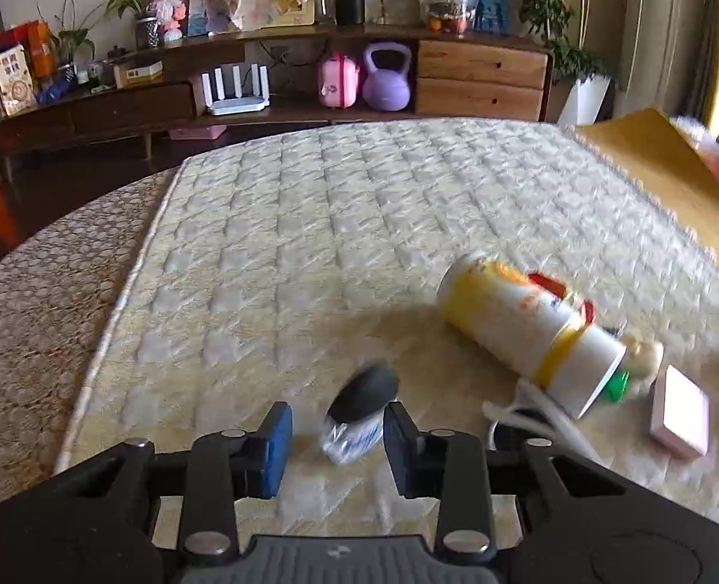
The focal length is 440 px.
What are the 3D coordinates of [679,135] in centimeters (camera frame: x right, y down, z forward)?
(47.9, -23.5, 50.0)

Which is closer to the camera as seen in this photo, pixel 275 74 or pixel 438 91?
pixel 438 91

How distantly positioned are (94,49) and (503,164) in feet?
6.704

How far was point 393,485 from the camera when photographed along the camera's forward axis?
7.38 inches

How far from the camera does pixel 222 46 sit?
148.7 cm

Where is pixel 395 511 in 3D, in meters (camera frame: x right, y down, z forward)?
(0.017, 0.096, 0.177)

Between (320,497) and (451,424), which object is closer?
(320,497)

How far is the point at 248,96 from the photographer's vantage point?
5.452 ft

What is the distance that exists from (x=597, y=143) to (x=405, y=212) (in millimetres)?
384

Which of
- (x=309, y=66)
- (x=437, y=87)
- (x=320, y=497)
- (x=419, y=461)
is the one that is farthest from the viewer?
(x=309, y=66)

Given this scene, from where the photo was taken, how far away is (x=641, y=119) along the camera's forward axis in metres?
0.548

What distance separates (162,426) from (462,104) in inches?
63.36

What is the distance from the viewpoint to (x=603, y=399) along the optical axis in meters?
0.221

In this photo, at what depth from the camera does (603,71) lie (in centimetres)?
143.0

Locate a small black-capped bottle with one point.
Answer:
(360, 413)

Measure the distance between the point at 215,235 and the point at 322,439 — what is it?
0.205m

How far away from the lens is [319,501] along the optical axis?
0.593 feet

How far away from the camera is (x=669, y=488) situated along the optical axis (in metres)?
0.174
